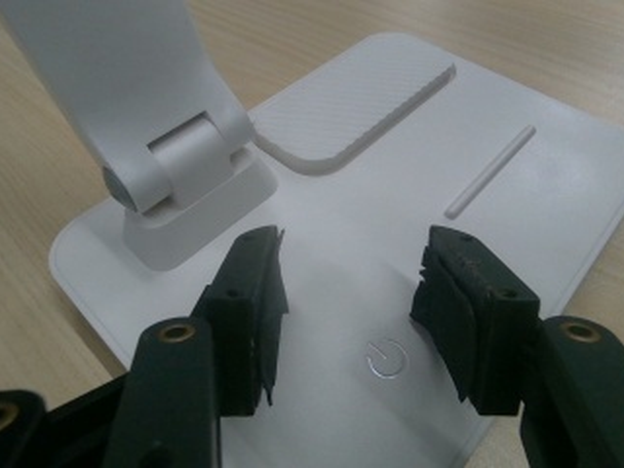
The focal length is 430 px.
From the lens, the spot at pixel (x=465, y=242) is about 3.3 inches away.
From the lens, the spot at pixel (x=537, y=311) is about 2.6 inches away.
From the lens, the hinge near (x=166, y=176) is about 4.1 inches away.
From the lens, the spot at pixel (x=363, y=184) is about 5.3 inches away.
